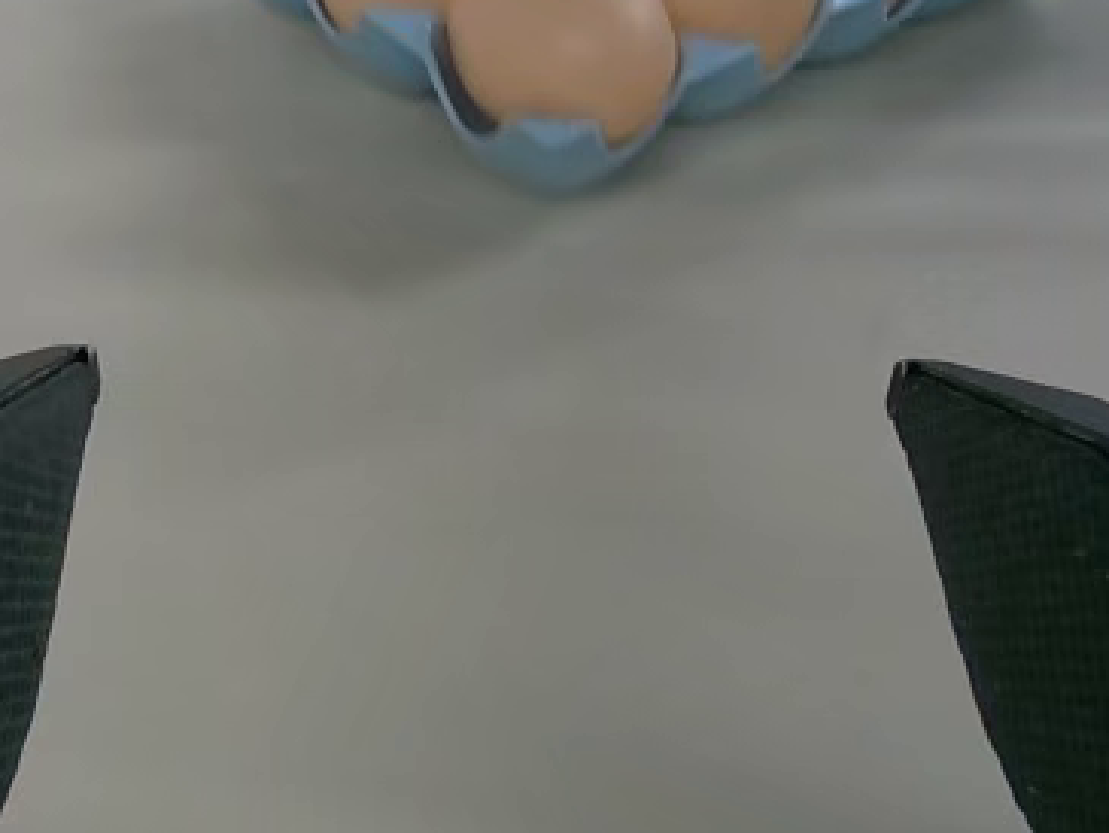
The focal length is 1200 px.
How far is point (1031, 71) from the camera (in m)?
0.313
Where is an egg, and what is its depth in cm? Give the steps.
Position in the image: (557, 31)
Edges: (448, 15), (675, 58)
Apparent span = sqrt((675 - 448)^2 + (58 - 15)^2) = 231 px
Actual span ≈ 4.7 cm
Depth = focal length * actual span / apparent span = 1200 * 4.7 / 231 = 24.4 cm
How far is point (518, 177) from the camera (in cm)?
25.8
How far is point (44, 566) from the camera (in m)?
0.090
